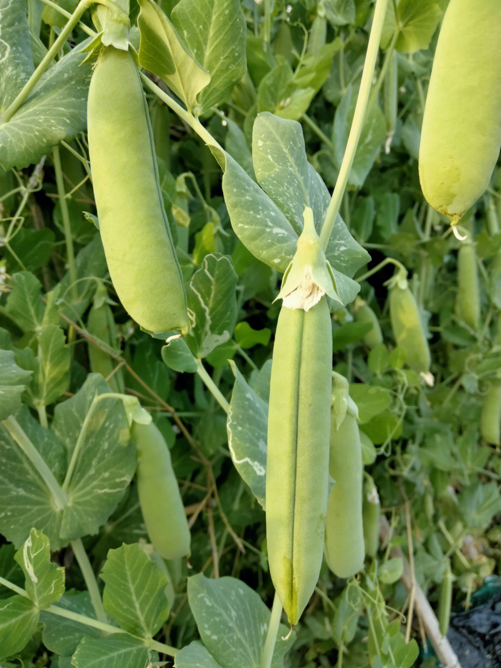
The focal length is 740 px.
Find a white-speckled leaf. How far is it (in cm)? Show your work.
Pixel: (94, 456)
Edges: (92, 532), (97, 373)
Apparent size = √((97 − 92)² + (532 − 373)²) = 159 px
True size ≈ 5.1 cm
Depth = focal length × true size ÷ apparent size = 740 × 5.1 ÷ 159 = 23.7 cm
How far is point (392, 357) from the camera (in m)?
0.336
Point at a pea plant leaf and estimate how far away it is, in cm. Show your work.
Pixel: (285, 203)
Edges: (253, 127), (345, 303)
Apparent size = √((345 − 253)² + (303 − 127)²) = 199 px
True size ≈ 4.9 cm
Depth = focal length × true size ÷ apparent size = 740 × 4.9 ÷ 199 = 18.2 cm
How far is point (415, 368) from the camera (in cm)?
35.4
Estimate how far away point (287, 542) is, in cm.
15.8
